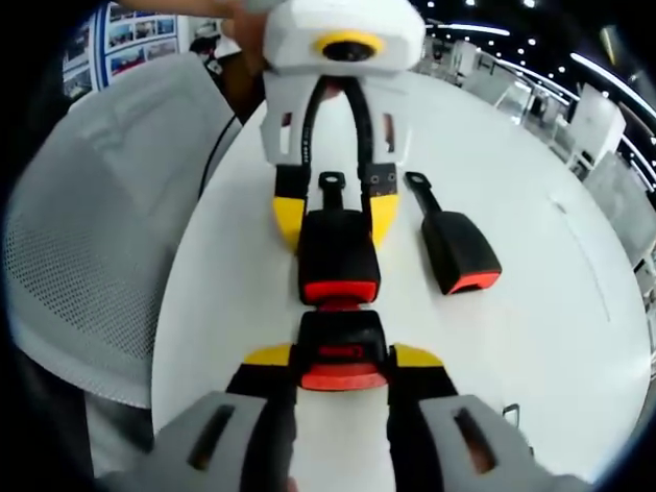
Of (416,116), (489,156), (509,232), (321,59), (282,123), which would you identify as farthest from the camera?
(416,116)

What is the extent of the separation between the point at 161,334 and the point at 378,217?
188 millimetres

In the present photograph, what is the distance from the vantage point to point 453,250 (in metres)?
0.143

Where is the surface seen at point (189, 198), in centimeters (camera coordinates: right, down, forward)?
(-17.5, -6.0, 23.4)

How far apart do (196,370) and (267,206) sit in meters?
0.155

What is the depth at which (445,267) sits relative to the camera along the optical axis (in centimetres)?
14.6

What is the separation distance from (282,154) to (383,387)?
158 mm

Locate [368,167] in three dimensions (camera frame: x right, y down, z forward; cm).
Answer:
(2.6, -5.2, 13.6)

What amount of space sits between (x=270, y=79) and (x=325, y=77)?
0.117 ft

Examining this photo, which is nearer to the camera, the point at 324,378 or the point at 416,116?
the point at 324,378

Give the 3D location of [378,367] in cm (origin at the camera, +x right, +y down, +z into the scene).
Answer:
(2.5, 6.1, 9.7)

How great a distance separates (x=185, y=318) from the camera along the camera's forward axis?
5.26 inches

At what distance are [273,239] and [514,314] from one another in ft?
0.739

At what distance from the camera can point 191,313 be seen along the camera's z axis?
0.137 m

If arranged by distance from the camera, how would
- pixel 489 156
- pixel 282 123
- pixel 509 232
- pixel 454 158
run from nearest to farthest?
1. pixel 282 123
2. pixel 509 232
3. pixel 454 158
4. pixel 489 156

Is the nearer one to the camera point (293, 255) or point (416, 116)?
point (293, 255)

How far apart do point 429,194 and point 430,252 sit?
7.9cm

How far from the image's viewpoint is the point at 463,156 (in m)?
0.300

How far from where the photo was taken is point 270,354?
0.297 feet

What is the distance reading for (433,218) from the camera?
171mm

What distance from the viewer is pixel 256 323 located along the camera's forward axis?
0.137m

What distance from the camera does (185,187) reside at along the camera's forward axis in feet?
0.748

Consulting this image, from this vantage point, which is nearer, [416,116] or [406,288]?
[406,288]
